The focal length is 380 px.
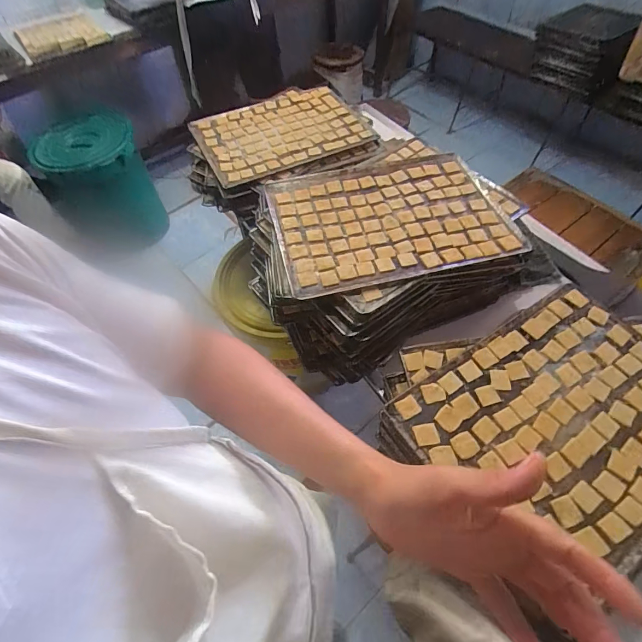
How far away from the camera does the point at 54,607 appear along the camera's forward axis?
0.171m

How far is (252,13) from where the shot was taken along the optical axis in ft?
5.253

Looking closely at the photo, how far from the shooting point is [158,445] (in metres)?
0.254

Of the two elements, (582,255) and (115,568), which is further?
(582,255)

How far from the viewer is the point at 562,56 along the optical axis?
2.096 metres

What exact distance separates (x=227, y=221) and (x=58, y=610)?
209.0cm

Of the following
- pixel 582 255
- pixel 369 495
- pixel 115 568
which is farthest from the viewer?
pixel 582 255

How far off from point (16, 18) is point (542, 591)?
293.6 centimetres

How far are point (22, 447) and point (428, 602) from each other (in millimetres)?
553

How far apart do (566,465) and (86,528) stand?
59.2cm

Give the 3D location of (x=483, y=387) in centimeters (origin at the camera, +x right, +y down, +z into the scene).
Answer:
(25.6, 10.5, 60.3)

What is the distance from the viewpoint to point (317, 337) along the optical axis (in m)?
0.722

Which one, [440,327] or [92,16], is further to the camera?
[92,16]

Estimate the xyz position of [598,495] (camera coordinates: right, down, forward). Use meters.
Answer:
(0.375, 0.236, 0.517)

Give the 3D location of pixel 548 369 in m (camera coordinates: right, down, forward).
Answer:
(0.372, 0.080, 0.625)

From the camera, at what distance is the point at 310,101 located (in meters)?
1.145

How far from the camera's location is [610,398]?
59.9 centimetres

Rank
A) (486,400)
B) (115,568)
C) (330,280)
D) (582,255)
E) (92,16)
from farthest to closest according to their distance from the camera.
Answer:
(92,16), (582,255), (330,280), (486,400), (115,568)

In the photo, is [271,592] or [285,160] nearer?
[271,592]

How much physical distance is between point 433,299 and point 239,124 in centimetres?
79.5

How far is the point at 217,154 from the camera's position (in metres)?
1.032

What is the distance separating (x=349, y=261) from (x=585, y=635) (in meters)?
0.559

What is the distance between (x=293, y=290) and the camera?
0.653 metres
